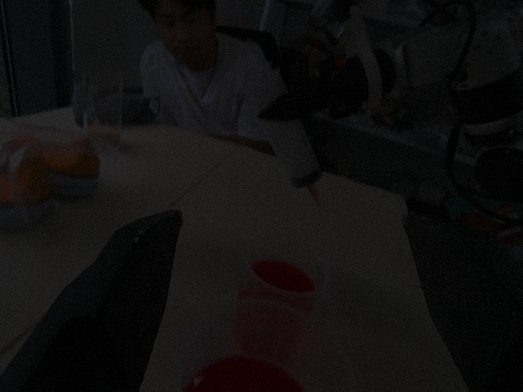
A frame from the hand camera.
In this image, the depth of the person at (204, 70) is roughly 95.2 cm.
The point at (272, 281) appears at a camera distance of 29.9 cm.
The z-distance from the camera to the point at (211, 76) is 95.9 cm.
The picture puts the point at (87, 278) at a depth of 6.2 cm.
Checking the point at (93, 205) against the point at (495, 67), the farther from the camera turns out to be the point at (93, 205).
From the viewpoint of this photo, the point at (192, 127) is 103.4 cm away.
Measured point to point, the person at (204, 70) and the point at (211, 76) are 2.5 cm apart.
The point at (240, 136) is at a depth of 99.1 cm.
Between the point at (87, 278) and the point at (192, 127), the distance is 102.0 cm.
